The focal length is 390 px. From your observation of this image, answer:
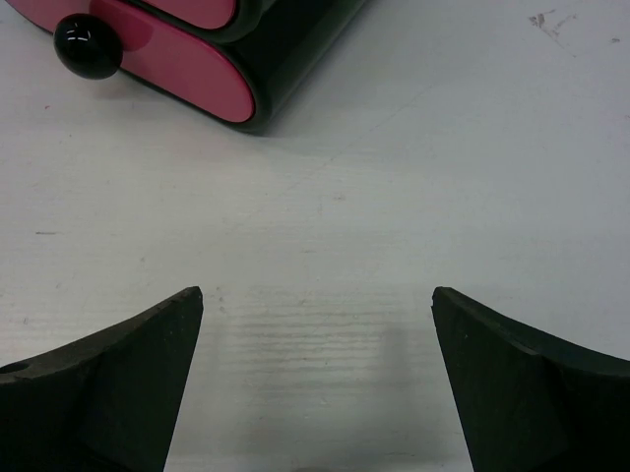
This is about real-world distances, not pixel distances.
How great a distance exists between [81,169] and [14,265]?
59mm

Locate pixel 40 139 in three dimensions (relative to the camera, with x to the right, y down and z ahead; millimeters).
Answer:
(-157, -56, 215)

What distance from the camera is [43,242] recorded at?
191mm

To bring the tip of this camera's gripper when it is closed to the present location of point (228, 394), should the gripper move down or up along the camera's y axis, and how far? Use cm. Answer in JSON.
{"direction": "down", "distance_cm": 4.5}

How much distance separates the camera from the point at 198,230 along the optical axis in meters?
0.20

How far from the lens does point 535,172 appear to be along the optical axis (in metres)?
0.22

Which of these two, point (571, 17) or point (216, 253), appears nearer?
point (216, 253)

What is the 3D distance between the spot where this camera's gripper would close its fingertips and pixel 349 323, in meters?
0.04

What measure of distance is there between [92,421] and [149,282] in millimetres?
115

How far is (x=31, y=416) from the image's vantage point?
63 millimetres

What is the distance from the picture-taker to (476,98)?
24.4 centimetres

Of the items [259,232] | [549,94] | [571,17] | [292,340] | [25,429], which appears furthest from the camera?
[571,17]

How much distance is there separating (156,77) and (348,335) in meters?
0.17

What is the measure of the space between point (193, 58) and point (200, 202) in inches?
2.76

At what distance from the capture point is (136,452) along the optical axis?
0.320ft

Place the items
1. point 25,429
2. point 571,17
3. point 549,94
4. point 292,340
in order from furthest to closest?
point 571,17 → point 549,94 → point 292,340 → point 25,429

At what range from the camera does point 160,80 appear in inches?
8.35

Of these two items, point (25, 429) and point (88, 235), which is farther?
point (88, 235)

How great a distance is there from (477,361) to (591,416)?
0.148 ft

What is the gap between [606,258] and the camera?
20.5 centimetres

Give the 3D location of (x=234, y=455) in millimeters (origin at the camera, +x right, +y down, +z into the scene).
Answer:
(-35, 91, 160)

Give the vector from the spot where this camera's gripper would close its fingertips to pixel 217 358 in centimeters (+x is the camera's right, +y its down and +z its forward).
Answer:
(-4.5, 3.1, 2.6)

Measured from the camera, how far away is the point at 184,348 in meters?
0.13

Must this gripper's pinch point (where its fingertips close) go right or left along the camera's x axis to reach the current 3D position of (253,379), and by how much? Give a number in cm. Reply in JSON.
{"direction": "left", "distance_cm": 2.8}

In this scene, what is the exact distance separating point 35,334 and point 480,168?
24.3 cm

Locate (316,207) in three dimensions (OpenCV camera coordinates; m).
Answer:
(-0.002, -0.016, 0.208)
